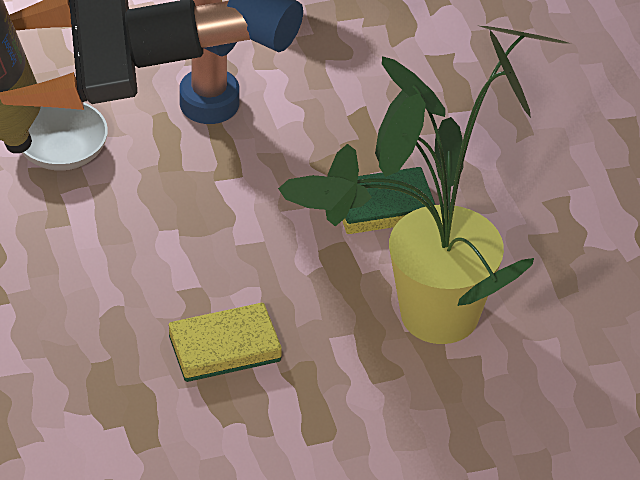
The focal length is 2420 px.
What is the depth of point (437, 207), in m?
2.779
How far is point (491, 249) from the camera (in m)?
2.736
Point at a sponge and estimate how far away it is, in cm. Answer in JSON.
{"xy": [224, 342], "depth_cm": 275.3}
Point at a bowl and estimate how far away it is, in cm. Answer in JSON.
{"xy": [66, 137], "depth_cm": 300.0}
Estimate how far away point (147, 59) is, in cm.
252.8
